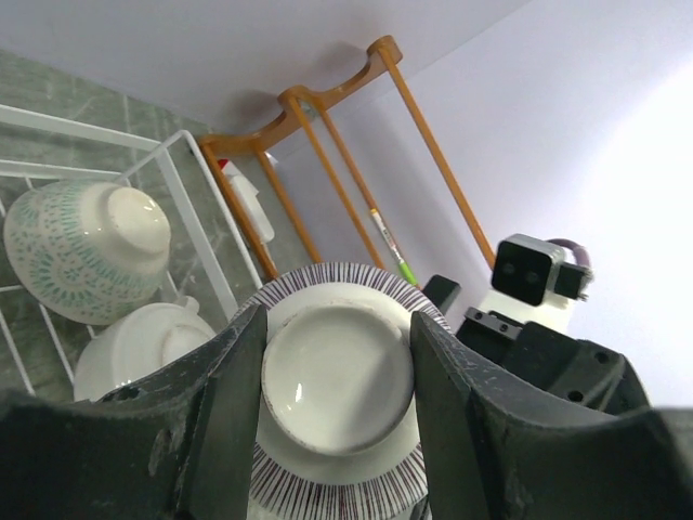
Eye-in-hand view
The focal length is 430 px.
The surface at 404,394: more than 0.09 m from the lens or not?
Yes.

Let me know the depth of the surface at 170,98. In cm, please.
57.5 cm from the camera.

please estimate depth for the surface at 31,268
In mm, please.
Roughly 269 mm from the viewpoint.

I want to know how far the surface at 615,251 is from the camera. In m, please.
About 0.672 m.

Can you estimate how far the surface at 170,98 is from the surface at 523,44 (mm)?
565 mm

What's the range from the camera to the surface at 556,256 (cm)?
Maybe 28.3 cm.

